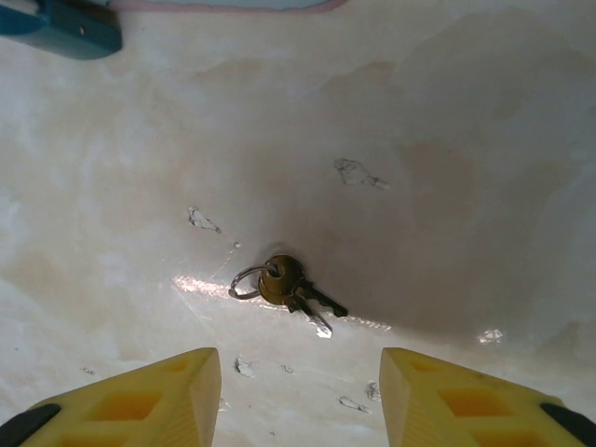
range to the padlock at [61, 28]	9.3 centimetres
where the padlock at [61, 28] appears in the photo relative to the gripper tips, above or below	above
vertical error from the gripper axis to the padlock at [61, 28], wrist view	7.8 centimetres up
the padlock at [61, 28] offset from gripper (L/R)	6.1 centimetres to the left
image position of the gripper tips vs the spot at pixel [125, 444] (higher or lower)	higher
